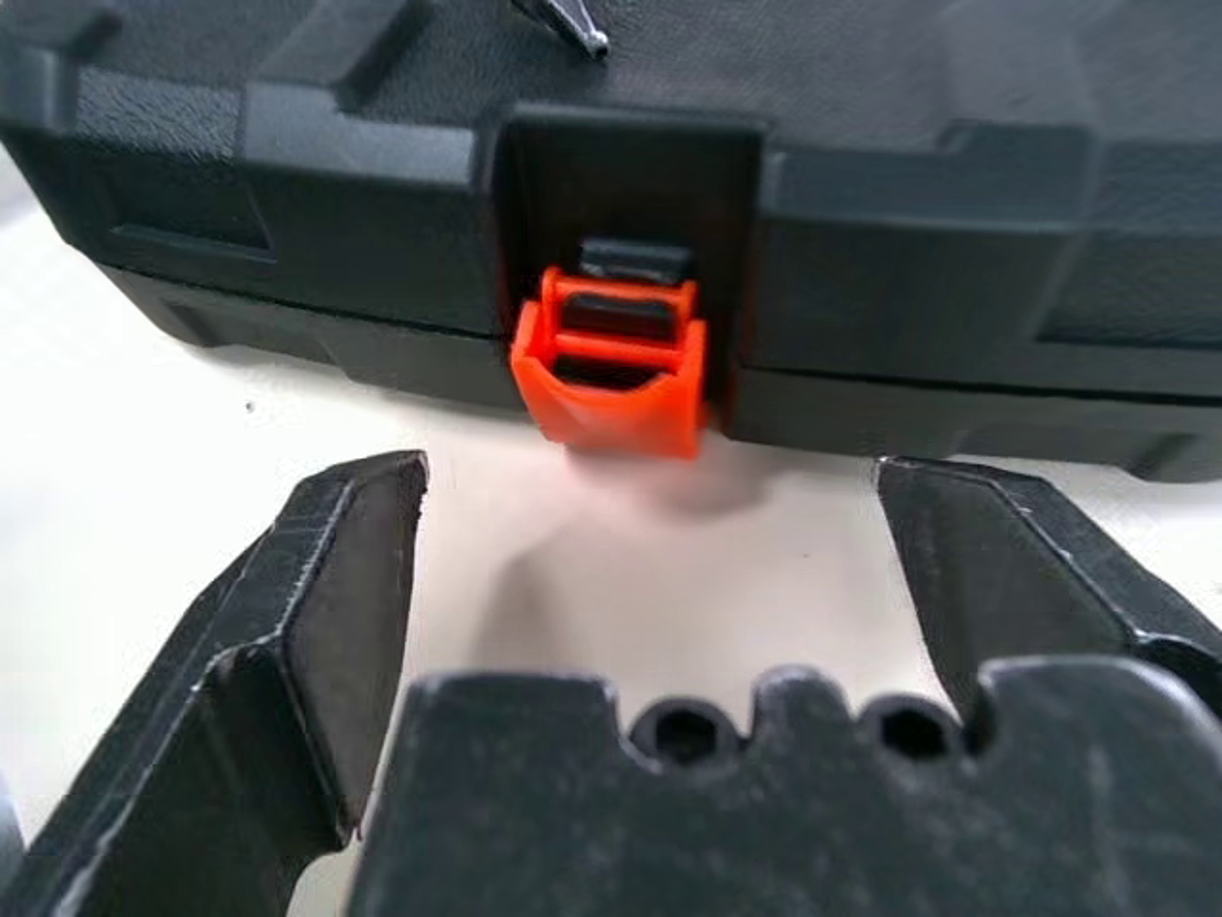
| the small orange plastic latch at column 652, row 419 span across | 1 inch |
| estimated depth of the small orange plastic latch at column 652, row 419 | 4 inches |
